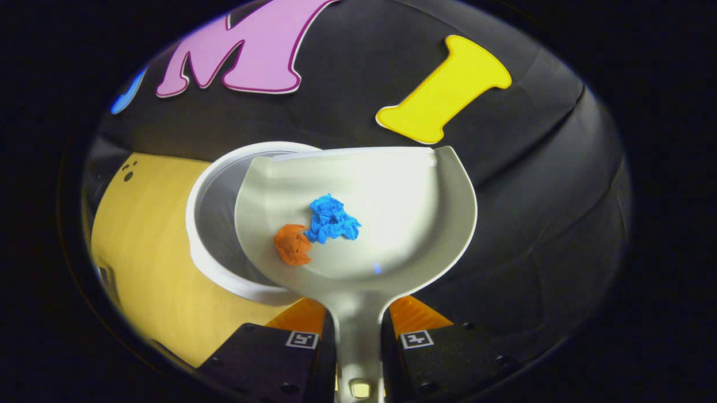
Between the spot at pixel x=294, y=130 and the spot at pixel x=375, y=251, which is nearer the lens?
The spot at pixel x=375, y=251.
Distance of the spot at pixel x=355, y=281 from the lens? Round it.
Approx. 0.13 metres.
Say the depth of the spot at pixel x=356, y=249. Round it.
Approx. 0.15 metres.
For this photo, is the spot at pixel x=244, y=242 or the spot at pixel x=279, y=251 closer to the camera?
The spot at pixel x=244, y=242.
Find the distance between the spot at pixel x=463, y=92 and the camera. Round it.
Approx. 0.16 metres.
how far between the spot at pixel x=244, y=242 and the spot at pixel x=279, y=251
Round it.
Approx. 0.04 metres.
